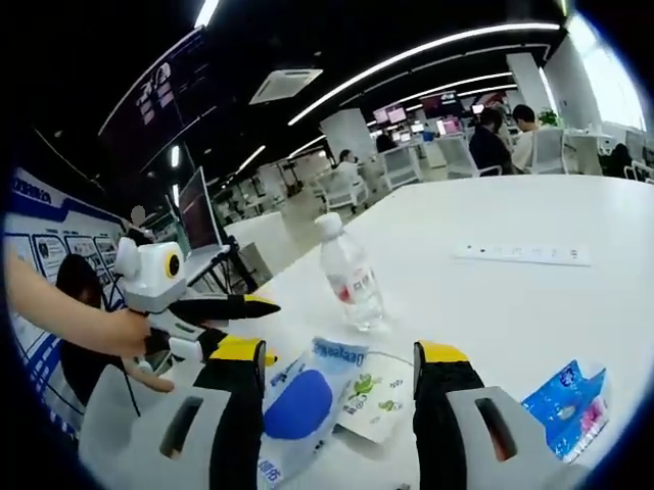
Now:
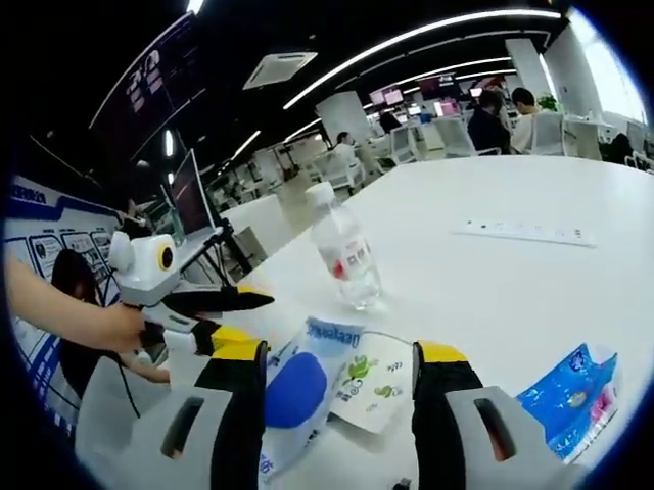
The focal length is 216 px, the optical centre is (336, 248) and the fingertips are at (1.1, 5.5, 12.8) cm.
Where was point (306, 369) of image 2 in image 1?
[312, 385]
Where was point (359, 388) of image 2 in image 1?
[363, 402]
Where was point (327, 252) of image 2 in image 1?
[334, 278]
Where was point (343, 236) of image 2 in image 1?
[350, 264]
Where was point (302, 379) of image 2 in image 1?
[309, 394]
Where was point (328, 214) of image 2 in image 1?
[335, 242]
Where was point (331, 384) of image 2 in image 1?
[337, 399]
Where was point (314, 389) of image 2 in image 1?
[320, 403]
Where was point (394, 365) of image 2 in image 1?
[395, 382]
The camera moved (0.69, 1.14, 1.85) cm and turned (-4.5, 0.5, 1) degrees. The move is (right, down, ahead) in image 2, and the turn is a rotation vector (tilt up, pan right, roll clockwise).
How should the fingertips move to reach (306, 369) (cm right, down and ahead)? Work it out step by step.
In image 1: (312, 385)
Lens distortion: too large to triangulate
Depth: about 22.6 cm
Right of the camera: about -3.6 cm
Down from the camera: about 14.3 cm
From the fingertips = (right, down, depth) - fingertips = (-3.6, 14.3, 22.6) - (1.1, 5.5, 12.8) = (-4.7, 8.8, 9.8) cm
Between the fingers? no
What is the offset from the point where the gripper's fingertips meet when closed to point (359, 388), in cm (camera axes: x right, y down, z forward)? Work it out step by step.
In image 1: (363, 402)
Lens distortion: too large to triangulate
Depth: about 13.5 cm
Right of the camera: about 1.7 cm
Down from the camera: about 10.4 cm
From the fingertips = (right, down, depth) - fingertips = (1.7, 10.4, 13.5) - (1.1, 5.5, 12.8) = (0.6, 4.9, 0.7) cm
Between the fingers? no
